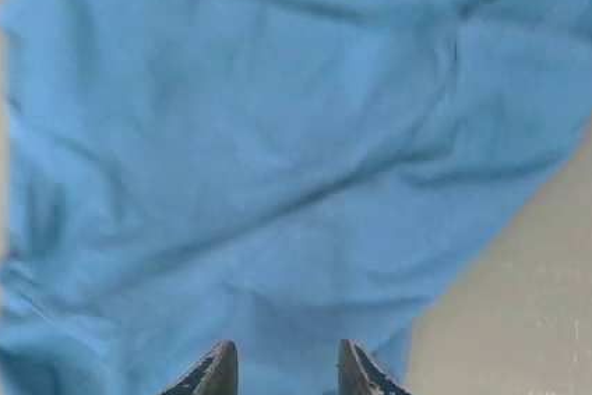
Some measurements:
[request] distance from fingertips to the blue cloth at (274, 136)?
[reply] around 5.4 inches
